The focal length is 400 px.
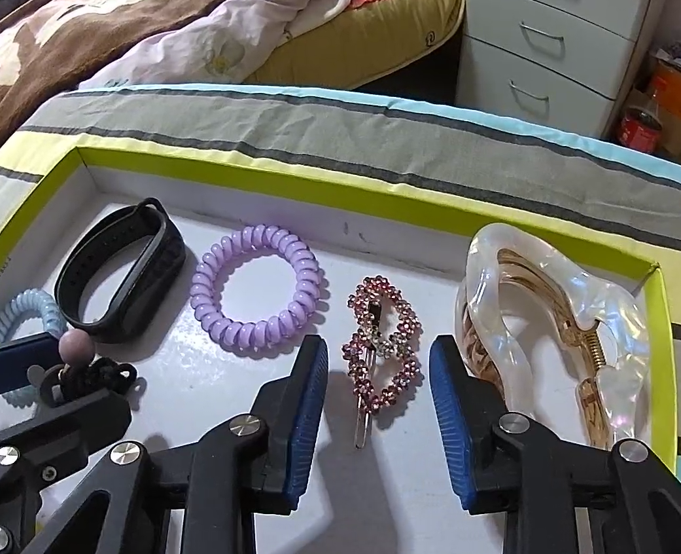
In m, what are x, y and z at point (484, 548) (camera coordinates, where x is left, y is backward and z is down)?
(-0.042, -0.099, 0.085)

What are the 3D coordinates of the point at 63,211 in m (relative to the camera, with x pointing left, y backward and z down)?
(0.152, -0.180, -0.032)

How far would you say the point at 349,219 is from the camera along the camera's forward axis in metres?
0.151

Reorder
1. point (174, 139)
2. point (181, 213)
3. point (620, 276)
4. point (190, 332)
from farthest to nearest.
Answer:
point (174, 139), point (181, 213), point (190, 332), point (620, 276)

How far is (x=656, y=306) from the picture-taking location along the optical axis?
108 millimetres

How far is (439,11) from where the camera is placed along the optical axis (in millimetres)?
707

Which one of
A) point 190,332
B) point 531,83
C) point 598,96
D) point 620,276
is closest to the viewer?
point 620,276

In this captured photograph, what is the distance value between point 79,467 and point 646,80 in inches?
42.42

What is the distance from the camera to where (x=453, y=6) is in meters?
0.714

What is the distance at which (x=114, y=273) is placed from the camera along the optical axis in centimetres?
16.5

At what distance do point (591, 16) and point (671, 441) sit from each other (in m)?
0.787

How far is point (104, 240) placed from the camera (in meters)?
0.162

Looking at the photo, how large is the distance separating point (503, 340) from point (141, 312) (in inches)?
5.01

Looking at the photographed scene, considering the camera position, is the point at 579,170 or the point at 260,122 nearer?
the point at 579,170

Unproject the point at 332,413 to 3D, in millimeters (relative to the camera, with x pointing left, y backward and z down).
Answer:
(3, -128, 45)

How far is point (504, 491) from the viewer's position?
0.213 feet

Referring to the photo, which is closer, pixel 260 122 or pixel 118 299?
pixel 118 299

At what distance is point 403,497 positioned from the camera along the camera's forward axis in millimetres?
111

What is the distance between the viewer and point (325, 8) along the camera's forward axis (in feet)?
1.976

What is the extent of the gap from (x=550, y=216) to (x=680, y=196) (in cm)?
10.2

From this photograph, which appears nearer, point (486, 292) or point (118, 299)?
point (486, 292)

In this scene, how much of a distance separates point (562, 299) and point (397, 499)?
0.264 ft

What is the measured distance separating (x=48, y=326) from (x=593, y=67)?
2.899 ft
